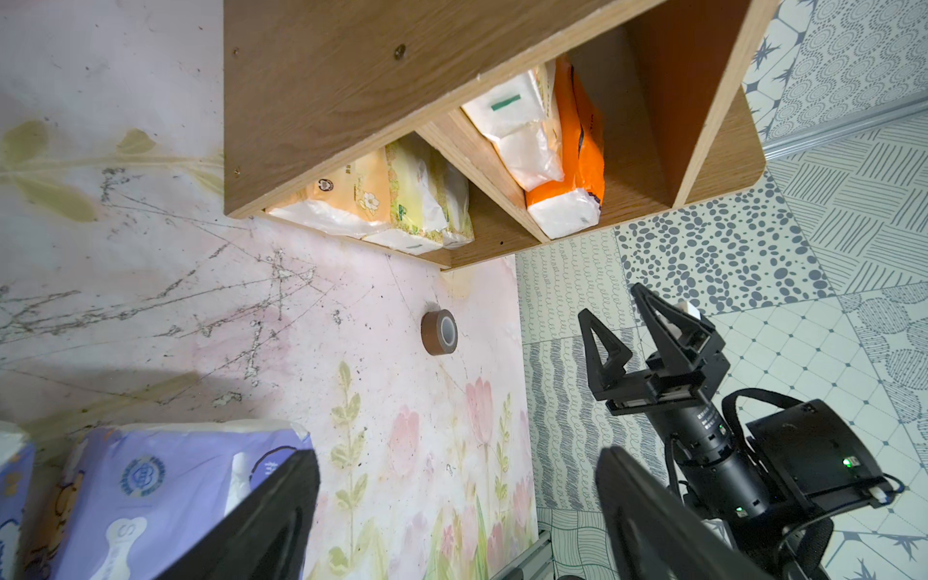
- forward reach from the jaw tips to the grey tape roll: 297 mm.
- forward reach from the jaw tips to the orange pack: 306 mm.
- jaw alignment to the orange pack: Right: 128 mm / up: 75 mm.
